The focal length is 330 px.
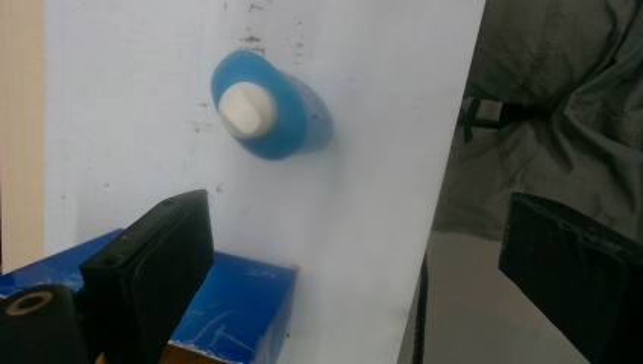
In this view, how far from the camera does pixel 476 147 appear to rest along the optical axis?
47.7cm

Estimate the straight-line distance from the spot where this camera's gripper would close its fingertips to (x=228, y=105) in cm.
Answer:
11.3

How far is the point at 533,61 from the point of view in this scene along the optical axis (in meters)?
0.431

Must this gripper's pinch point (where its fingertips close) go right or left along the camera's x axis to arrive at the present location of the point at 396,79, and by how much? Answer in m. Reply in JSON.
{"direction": "right", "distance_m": 0.072}

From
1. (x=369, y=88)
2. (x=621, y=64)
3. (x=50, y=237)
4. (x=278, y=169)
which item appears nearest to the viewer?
(x=369, y=88)

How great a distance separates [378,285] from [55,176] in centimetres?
44.7

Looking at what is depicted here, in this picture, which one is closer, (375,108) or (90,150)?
(375,108)

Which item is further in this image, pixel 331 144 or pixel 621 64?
pixel 621 64

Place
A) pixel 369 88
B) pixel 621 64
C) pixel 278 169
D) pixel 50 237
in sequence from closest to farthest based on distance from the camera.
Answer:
1. pixel 369 88
2. pixel 278 169
3. pixel 621 64
4. pixel 50 237

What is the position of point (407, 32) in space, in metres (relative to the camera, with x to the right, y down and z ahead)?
(0.091, -0.157, 0.344)

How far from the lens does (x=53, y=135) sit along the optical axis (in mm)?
428

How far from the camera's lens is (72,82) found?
0.411 metres

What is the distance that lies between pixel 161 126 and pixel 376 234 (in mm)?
292

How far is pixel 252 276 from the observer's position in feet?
1.215

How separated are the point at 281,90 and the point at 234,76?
0.030 m

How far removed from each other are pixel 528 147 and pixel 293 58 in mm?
335

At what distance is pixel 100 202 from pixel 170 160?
4.75 inches

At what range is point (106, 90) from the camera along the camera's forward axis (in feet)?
1.333

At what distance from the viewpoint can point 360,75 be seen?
0.358m

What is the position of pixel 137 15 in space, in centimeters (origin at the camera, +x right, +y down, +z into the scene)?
(-21.7, -19.6, 38.5)

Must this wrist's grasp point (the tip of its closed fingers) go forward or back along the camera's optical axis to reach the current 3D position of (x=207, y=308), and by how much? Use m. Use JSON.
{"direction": "forward", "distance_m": 0.187}

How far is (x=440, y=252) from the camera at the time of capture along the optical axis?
0.994 meters

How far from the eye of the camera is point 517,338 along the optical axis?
99.8 centimetres

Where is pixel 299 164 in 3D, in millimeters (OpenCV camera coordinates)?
(-24, -20, 384)

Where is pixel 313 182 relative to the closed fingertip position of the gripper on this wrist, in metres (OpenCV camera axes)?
(-0.019, -0.005, 0.273)

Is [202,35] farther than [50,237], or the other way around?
[50,237]

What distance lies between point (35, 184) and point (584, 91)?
2.444ft
